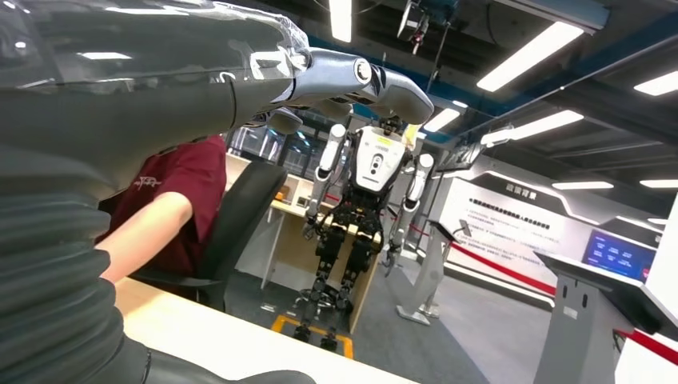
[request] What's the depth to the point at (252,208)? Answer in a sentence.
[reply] As far as I can tell, the point at (252,208) is 859 mm from the camera.
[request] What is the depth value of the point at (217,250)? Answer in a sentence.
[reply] The distance between the lens and the point at (217,250) is 836 mm.
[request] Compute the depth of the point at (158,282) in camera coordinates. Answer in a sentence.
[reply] In camera coordinates, the point at (158,282) has a depth of 738 mm.
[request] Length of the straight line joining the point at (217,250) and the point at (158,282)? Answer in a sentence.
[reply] The vector from the point at (217,250) to the point at (158,282) has a length of 145 mm.
